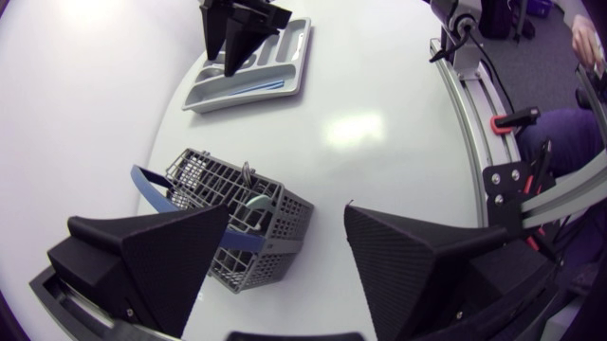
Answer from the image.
What is the distance between the surface at (x=153, y=304) and the surface at (x=385, y=170), measured point to point?
~32.9 centimetres
What's the z-distance of the surface at (x=385, y=170) from the camera?
The depth is 31.4 centimetres.
I want to know how far the surface at (x=274, y=301) is from the camera.
Roughly 29.8 centimetres from the viewpoint.
How far is the surface at (x=136, y=41) from me, looking through this camera?
Looks like 59.2 centimetres.
As seen in the photo, which lies farther from the camera: the surface at (x=157, y=120) or the surface at (x=153, y=304)?
I think the surface at (x=157, y=120).
The surface at (x=430, y=86) — depth?
It's 33.0 centimetres away.
